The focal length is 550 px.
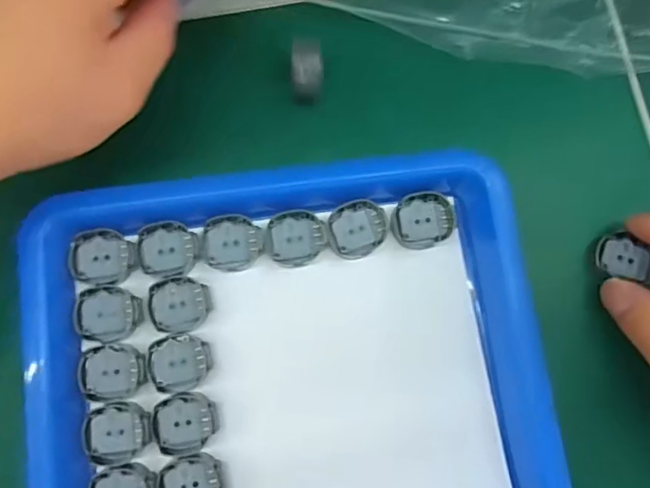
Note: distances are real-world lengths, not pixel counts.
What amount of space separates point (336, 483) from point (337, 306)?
78 mm

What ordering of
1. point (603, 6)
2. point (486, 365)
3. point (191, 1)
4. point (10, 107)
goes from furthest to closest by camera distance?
1. point (603, 6)
2. point (486, 365)
3. point (191, 1)
4. point (10, 107)

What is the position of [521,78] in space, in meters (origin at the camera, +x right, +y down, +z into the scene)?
(0.114, -0.096, 0.325)

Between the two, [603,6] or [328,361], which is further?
[603,6]

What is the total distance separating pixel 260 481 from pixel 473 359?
0.11 m

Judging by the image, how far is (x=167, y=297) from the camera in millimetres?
247

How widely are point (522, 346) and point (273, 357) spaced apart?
11.2 centimetres

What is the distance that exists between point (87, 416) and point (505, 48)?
0.27m

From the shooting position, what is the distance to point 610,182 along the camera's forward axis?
31.5 centimetres

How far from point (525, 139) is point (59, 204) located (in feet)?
0.85

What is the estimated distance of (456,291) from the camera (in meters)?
0.27

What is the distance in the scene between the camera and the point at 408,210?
264mm

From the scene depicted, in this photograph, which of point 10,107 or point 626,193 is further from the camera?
point 626,193

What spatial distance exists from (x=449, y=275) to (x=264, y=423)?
0.11 meters

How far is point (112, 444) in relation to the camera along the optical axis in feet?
0.78

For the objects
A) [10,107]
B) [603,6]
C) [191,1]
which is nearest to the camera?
[10,107]

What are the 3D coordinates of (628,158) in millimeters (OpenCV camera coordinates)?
(165, -47, 308)

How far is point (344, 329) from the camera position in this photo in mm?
260

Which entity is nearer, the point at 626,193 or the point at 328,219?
the point at 328,219

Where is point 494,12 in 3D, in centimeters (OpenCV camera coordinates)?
(8.7, -11.9, 28.8)

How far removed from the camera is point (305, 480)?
0.24m

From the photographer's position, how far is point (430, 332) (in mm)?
262

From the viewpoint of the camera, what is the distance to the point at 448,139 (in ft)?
1.13
